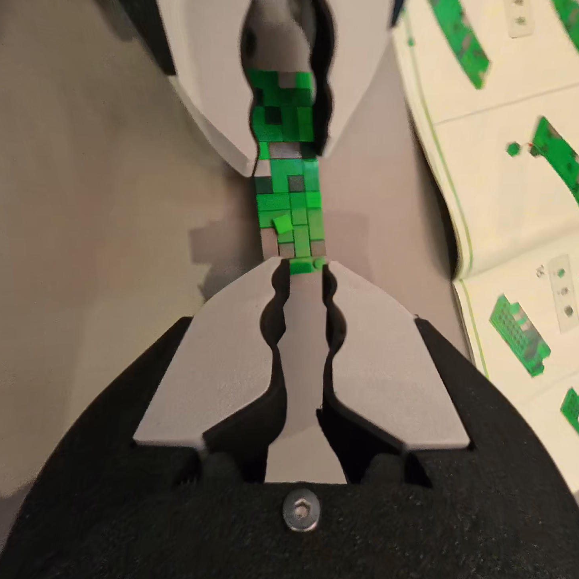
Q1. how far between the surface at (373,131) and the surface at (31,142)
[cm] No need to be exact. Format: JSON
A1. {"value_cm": 17}

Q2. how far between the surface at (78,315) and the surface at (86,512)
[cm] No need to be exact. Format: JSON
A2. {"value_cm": 14}

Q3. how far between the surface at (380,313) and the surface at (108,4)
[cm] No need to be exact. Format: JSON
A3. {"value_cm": 18}

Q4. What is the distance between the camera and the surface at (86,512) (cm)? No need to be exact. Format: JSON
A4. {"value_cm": 5}

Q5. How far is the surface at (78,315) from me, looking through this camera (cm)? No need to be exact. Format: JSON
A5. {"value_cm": 17}

